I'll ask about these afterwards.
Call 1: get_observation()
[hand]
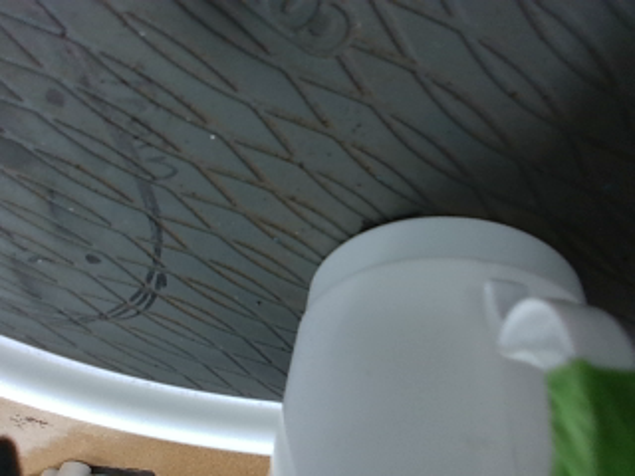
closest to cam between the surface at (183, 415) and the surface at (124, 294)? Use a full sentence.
Of the two, the surface at (183, 415) and the surface at (124, 294), the one nearest the camera is the surface at (124, 294).

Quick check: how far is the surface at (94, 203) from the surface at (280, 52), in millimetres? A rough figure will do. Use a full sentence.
The surface at (94, 203) and the surface at (280, 52) sit about 58 millimetres from each other.

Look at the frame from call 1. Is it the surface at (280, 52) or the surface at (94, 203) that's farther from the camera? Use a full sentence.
Measured from the camera, the farther of the surface at (280, 52) and the surface at (94, 203) is the surface at (94, 203).

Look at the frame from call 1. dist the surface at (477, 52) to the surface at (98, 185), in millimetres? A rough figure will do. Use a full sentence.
The actual distance between the surface at (477, 52) and the surface at (98, 185) is close to 80 millimetres.

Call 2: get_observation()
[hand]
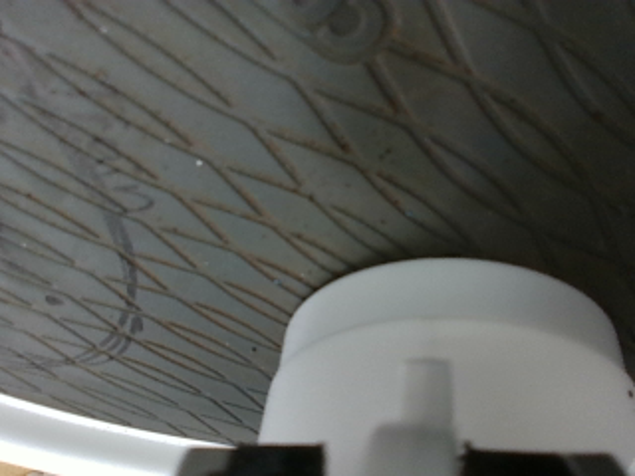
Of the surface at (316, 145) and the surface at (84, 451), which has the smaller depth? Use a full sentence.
Of the surface at (84, 451) and the surface at (316, 145), the one nearer the lens is the surface at (316, 145).

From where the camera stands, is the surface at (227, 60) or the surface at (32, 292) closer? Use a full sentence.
Out of the surface at (227, 60) and the surface at (32, 292), closest to the camera is the surface at (227, 60).

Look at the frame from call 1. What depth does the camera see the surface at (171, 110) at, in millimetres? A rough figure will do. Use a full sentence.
The surface at (171, 110) has a depth from the camera of 111 millimetres.

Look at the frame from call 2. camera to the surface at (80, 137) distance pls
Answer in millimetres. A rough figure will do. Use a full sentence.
The camera is separated from the surface at (80, 137) by 88 millimetres.

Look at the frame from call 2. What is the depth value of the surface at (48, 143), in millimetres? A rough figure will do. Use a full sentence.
The range from the camera to the surface at (48, 143) is 89 millimetres.

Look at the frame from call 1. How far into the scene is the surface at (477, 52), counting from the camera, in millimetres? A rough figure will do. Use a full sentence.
Along the camera's viewing axis, the surface at (477, 52) is 96 millimetres out.

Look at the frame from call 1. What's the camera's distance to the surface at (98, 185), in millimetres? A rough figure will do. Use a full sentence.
The surface at (98, 185) is at a depth of 127 millimetres.

